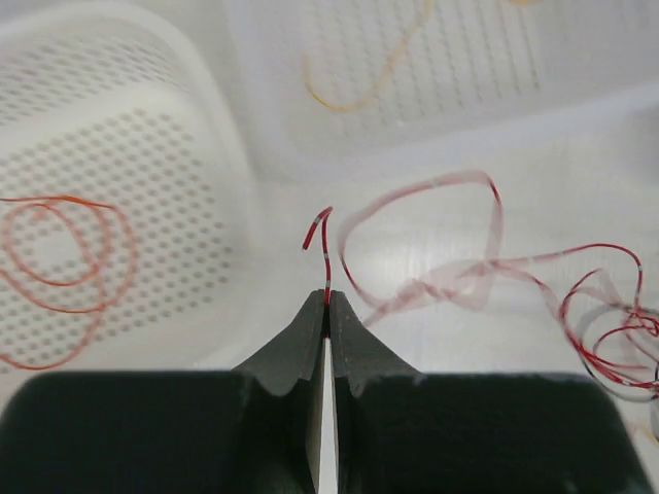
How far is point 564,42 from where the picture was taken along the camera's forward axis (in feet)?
0.995

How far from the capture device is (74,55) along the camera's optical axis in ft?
0.891

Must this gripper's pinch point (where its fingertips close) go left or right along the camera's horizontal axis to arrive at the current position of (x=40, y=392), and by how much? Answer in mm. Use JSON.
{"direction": "left", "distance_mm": 21}

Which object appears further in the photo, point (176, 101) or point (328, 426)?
point (176, 101)

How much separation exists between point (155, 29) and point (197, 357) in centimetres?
24.2

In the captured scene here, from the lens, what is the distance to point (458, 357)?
1.079ft

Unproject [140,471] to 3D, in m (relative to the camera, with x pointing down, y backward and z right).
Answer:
(0.015, -0.028, -0.013)

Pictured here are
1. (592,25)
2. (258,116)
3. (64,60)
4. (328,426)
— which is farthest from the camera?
(592,25)

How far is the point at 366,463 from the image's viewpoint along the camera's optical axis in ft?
0.126

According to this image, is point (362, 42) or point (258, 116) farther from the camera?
point (362, 42)

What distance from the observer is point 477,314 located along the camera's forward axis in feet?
1.072

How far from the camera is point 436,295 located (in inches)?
12.92

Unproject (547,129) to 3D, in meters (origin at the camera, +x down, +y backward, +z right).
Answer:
(-0.072, -0.221, 0.126)

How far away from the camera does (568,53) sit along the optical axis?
0.304 meters

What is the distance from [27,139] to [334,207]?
0.834 feet

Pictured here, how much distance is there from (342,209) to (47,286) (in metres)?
0.250

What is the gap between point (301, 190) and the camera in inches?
12.95

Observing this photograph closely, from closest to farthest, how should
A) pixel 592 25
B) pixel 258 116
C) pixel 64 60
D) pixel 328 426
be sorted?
pixel 328 426
pixel 258 116
pixel 64 60
pixel 592 25

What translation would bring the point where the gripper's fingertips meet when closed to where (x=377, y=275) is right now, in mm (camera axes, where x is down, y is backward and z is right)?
(-2, -180, 46)

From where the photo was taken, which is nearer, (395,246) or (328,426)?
(328,426)

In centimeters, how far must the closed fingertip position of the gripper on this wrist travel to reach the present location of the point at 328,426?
10.3

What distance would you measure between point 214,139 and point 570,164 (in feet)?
0.949

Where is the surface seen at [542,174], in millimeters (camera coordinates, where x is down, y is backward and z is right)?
(-68, -322, 178)

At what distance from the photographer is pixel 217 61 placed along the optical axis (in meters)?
0.322

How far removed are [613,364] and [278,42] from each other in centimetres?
37.5

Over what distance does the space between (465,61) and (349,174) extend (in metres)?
0.174

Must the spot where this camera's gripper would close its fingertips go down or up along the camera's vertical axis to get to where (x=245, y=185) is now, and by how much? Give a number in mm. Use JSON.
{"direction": "up", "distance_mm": 60}
